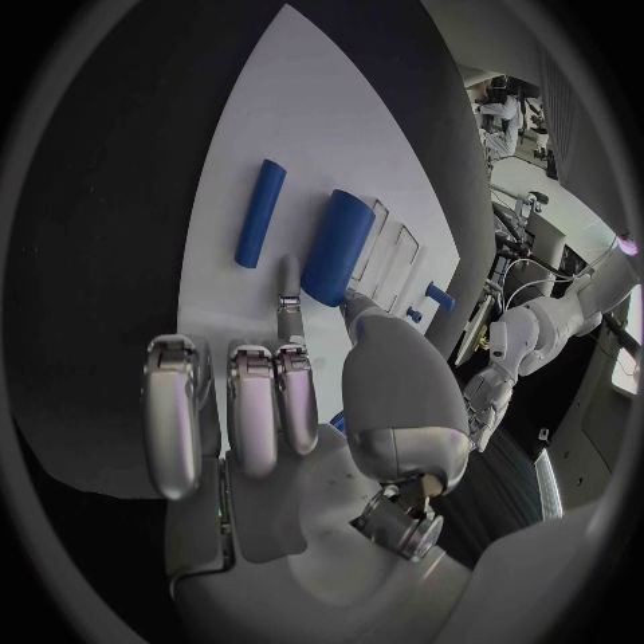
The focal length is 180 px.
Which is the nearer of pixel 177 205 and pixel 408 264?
pixel 177 205

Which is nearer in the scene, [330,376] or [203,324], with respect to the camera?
[203,324]

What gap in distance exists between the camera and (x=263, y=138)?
0.269 feet

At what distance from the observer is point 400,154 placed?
12.8 centimetres

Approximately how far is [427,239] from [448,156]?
10.0 cm

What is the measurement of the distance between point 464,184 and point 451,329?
0.346 meters

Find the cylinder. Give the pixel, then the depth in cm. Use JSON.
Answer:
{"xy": [337, 246], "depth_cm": 11.1}

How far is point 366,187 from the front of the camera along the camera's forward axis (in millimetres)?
128

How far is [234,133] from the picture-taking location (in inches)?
2.88

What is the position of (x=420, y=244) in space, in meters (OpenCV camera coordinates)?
(0.127, -0.076, 0.195)

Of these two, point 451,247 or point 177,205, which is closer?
point 177,205

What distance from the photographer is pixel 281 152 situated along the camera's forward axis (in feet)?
0.296

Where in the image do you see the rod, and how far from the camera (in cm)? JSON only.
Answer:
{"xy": [259, 211], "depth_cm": 8.9}

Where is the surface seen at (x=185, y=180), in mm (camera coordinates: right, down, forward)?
(-76, -64, 74)

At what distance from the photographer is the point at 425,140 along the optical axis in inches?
5.26

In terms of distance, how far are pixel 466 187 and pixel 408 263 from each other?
0.208 m

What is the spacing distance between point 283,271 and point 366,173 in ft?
0.302

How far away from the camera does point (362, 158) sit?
116mm

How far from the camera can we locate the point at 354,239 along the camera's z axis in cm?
11.1
